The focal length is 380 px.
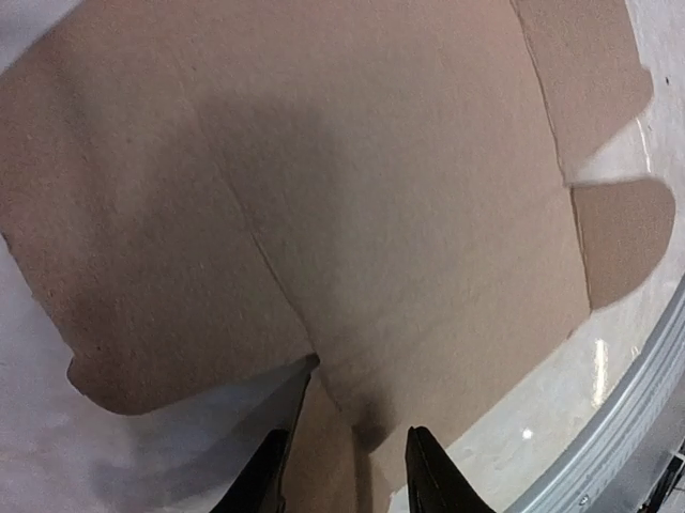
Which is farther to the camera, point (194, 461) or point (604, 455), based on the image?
point (604, 455)

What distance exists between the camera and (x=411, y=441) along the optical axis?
3.49 inches

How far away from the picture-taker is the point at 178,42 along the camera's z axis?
0.216 ft

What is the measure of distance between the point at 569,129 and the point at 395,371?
0.106 m

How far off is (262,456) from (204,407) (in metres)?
0.020

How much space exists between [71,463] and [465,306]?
0.407ft

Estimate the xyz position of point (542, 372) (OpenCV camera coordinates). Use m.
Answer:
(0.083, 0.048, 0.138)

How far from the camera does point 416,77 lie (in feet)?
0.293

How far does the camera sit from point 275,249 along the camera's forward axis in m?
0.085

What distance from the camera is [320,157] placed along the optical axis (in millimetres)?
84

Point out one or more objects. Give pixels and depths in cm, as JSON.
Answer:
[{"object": "paper box", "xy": [375, 192], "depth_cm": 9.1}]

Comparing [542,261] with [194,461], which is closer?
[194,461]

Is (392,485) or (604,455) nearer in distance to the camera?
(392,485)

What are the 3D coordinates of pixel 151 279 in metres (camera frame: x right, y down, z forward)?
(-0.041, 0.005, 0.074)

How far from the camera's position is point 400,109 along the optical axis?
89 millimetres

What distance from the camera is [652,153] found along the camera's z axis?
151mm

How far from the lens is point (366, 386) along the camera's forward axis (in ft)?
0.336

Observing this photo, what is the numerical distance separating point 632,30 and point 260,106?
194mm
